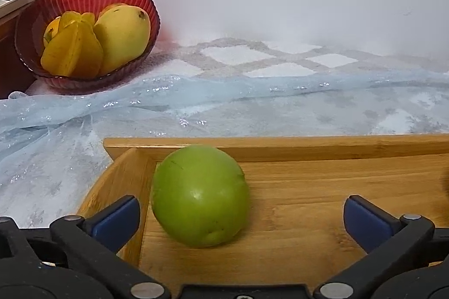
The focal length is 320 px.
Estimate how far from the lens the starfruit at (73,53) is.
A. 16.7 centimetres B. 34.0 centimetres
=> B
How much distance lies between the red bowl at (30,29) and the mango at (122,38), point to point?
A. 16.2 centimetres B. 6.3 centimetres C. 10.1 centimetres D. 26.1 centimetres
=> A
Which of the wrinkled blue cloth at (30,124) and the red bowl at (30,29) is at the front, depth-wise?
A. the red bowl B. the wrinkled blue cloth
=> B
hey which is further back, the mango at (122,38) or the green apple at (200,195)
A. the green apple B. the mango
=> B
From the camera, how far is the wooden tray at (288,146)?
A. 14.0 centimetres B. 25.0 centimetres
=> B
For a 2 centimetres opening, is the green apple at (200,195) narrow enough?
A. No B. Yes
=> A
